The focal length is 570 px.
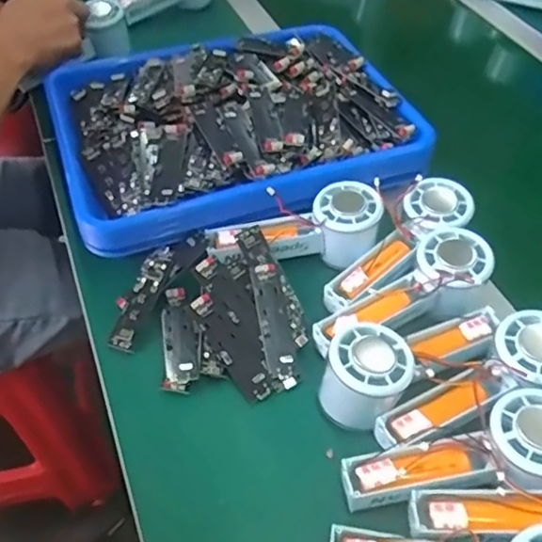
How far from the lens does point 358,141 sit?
1.770 ft

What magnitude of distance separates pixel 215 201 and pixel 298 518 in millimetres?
257

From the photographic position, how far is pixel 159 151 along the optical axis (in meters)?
0.514

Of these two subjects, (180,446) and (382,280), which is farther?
(382,280)

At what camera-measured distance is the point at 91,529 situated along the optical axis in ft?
3.332

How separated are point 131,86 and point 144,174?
0.477ft

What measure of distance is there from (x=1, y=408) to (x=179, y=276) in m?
0.552

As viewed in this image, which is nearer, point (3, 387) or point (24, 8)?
point (24, 8)

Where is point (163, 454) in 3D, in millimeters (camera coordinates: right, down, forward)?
(-75, 127, 399)

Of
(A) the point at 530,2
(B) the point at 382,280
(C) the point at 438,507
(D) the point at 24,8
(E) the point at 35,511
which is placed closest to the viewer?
(C) the point at 438,507

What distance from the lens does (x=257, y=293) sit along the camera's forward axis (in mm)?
459

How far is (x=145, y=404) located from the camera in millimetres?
420

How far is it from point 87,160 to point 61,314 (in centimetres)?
27.1

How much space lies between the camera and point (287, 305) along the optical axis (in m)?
0.464

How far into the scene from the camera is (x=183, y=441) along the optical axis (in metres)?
0.405

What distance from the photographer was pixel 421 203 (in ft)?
1.601

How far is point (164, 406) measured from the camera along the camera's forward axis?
420 mm

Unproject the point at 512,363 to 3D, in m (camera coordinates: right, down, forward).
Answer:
(0.165, 0.063, 0.392)

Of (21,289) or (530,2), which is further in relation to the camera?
(530,2)

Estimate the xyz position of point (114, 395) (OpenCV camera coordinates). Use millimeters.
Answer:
(-117, 93, 428)

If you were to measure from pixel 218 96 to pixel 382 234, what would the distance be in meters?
0.220

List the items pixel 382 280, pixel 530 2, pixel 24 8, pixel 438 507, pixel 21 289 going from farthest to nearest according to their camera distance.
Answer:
pixel 530 2
pixel 21 289
pixel 24 8
pixel 382 280
pixel 438 507

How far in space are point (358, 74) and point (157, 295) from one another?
32.0cm
